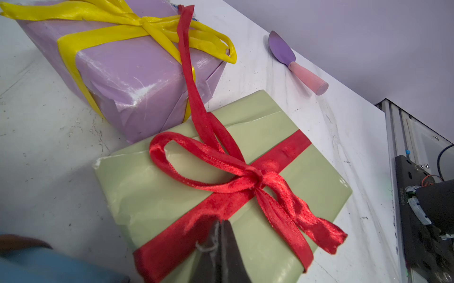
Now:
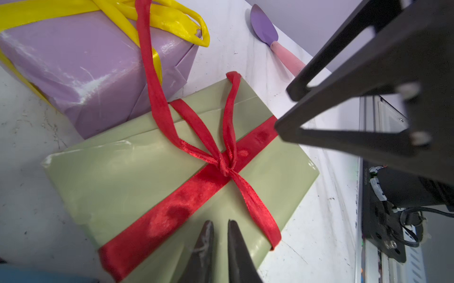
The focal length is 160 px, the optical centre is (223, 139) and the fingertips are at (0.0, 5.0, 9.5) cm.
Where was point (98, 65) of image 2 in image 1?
[147, 76]
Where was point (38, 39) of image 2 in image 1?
[104, 56]
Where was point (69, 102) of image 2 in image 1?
[125, 104]
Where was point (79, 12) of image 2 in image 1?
[133, 36]
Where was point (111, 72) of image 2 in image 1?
[157, 82]
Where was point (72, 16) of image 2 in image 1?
[128, 39]
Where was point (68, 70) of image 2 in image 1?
[125, 79]
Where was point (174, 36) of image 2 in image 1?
[207, 54]
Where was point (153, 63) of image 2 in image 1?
[192, 75]
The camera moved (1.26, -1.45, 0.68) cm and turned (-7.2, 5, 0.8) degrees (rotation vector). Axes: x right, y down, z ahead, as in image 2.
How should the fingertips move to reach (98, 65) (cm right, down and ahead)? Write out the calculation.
Match in image 1: (147, 76)
Lens distortion: small
With the camera's turn undone = (147, 76) rotated by (7.2, -5, -0.8) degrees = (122, 49)
Disparity in x = 122 − 98 = 24 px
Pixels from centre = 122 − 223 = -101 px
Depth = (focal length × move right − pixels from centre × move ahead) ÷ disparity = (160 × 1.26 − (-101) × 0.68) ÷ 24 = (201.6 − (-68.68)) ÷ 24 = 270.28 ÷ 24 = 11.3 cm
Right of the camera ≈ -8.9 cm
Down from the camera ≈ -4.9 cm
Offset = (right, down, depth) − fingertips = (-8.9, -4.9, 11.3) − (0.0, 5.0, 9.5) = (-8.9, -9.9, 1.8) cm
If I closed now, would that point be between the fingertips? no
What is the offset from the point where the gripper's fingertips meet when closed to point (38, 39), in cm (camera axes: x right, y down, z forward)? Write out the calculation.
Match in image 1: (104, 56)
Lens distortion: small
With the camera's turn undone = (104, 56) rotated by (7.2, -5, -0.8) degrees = (68, 23)
Disparity in x = 68 − 38 = 30 px
Pixels from centre = 68 − 223 = -155 px
Depth = (focal length × move right − pixels from centre × move ahead) ÷ disparity = (160 × 1.26 − (-155) × 0.68) ÷ 30 = (201.6 − (-105.4)) ÷ 30 = 307 ÷ 30 = 10.2 cm
Right of the camera ≈ -11.9 cm
Down from the camera ≈ -6.1 cm
Offset = (right, down, depth) − fingertips = (-11.9, -6.1, 10.2) − (0.0, 5.0, 9.5) = (-11.9, -11.1, 0.7) cm
If I closed now, would that point be between the fingertips? no
